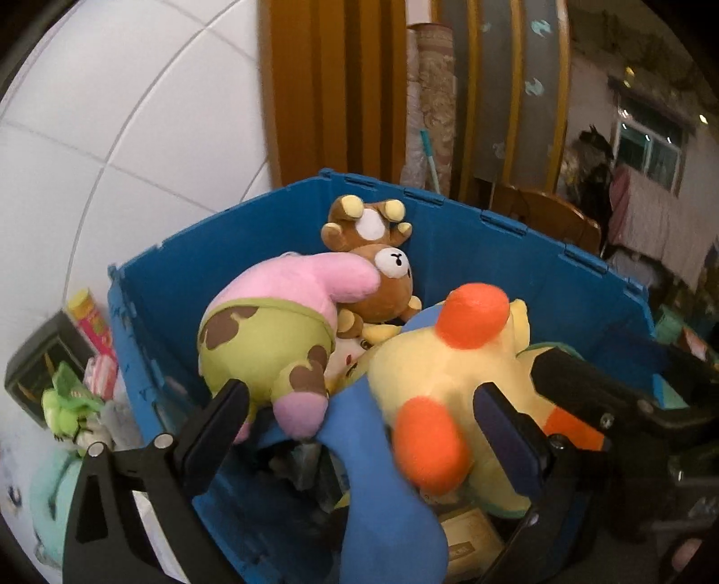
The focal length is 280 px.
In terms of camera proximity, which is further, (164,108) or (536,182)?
(536,182)

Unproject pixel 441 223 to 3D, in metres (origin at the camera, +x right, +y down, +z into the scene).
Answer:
(0.113, -0.111, 0.357)

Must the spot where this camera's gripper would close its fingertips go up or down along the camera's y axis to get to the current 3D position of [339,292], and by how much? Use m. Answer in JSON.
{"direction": "up", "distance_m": 0.045}

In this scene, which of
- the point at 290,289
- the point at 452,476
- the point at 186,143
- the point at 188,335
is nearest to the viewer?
the point at 452,476

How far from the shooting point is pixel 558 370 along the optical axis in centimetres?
7.5

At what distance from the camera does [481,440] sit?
0.381 feet

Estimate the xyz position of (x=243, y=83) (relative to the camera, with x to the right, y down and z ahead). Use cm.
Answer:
(-30.6, -58.6, 51.2)

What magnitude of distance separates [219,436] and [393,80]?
0.97 m

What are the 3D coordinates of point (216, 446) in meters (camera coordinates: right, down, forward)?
(-0.048, 0.048, 0.076)

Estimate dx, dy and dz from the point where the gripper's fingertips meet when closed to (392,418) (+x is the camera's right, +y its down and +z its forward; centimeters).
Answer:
(1.9, 2.8, 1.3)

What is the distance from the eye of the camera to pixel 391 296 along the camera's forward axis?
34.8cm

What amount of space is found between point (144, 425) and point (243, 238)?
33.6 centimetres

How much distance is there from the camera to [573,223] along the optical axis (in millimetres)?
692

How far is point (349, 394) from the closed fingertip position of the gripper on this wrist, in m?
0.08

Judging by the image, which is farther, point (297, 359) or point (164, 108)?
point (164, 108)

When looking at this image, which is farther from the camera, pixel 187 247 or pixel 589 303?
pixel 187 247

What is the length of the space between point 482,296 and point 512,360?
47 millimetres

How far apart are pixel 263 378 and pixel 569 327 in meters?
0.36

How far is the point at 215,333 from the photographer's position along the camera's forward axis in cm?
20.8

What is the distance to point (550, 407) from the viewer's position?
0.12m

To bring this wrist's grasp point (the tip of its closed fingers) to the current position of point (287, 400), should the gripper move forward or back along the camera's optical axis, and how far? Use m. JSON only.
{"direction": "forward", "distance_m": 0.058}

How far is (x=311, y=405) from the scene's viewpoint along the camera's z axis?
19.1cm

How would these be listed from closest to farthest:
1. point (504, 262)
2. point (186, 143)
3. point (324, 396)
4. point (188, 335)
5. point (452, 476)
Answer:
point (452, 476)
point (324, 396)
point (504, 262)
point (188, 335)
point (186, 143)

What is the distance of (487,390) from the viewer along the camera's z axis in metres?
0.10

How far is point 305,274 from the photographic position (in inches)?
9.55

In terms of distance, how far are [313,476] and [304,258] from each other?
0.22m

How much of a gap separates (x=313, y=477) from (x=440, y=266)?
1.059 ft
